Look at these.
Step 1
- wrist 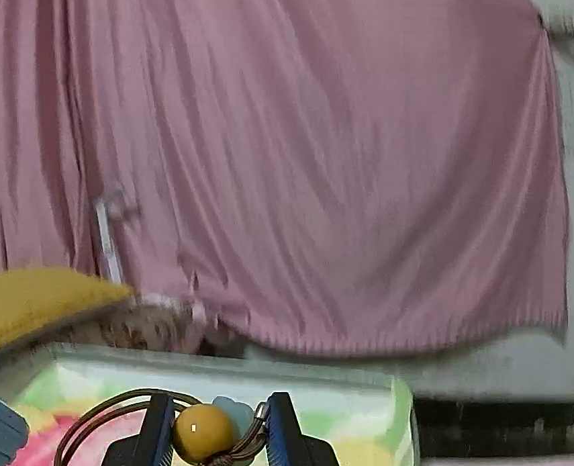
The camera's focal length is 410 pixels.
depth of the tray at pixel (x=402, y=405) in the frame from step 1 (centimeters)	28
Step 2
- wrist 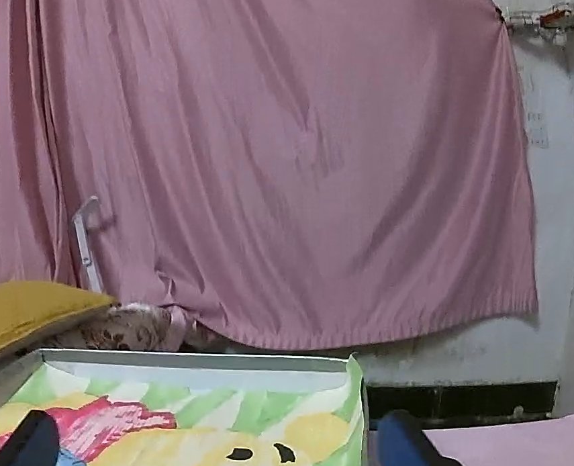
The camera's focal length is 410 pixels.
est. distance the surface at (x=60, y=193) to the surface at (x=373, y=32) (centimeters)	121
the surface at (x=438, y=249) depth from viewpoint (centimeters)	125
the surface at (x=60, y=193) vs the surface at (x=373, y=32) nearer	surface at (x=373, y=32)
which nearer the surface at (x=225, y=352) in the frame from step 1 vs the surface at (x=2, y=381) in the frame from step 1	surface at (x=2, y=381) in the frame from step 1
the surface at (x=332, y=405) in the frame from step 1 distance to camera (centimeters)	31
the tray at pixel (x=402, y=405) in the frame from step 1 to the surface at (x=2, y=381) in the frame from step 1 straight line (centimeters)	35
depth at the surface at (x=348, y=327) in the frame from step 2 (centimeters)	134
